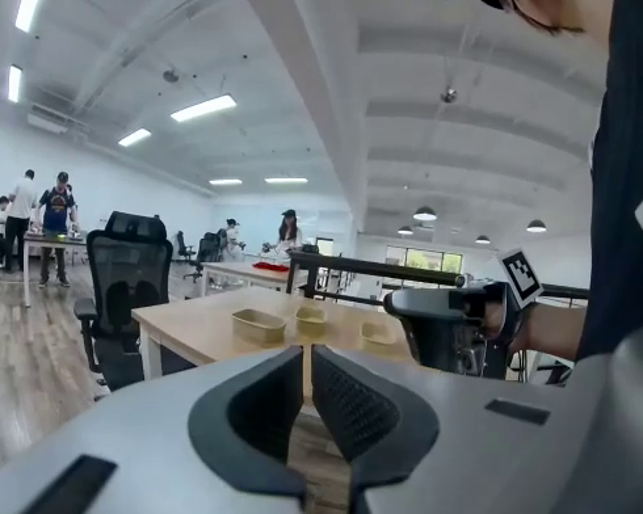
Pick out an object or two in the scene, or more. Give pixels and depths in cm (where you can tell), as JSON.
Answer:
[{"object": "black mesh office chair", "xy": [133, 289]}, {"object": "pale wooden tabletop", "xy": [197, 327], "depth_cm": 55.2}]

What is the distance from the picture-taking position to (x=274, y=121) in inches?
143.24

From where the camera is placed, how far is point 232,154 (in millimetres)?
5036

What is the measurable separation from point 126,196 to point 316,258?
5.95 metres

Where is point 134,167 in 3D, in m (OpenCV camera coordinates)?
(-5.276, -2.507, 3.949)

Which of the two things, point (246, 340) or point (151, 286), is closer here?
point (246, 340)

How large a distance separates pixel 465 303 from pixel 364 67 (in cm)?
346.5

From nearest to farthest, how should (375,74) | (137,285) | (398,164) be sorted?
(137,285) → (375,74) → (398,164)

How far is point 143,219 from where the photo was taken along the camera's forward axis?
0.92 metres

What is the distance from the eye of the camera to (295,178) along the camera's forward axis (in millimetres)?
5236

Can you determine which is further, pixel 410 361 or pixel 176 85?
pixel 176 85

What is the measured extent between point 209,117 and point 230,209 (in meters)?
3.54

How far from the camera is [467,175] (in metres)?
4.32

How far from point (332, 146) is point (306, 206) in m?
4.38

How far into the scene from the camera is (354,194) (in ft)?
13.50

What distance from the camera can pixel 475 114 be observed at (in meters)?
2.55

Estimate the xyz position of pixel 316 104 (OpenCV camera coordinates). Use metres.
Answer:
(-0.022, -1.198, 1.311)

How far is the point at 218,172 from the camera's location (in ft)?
19.88
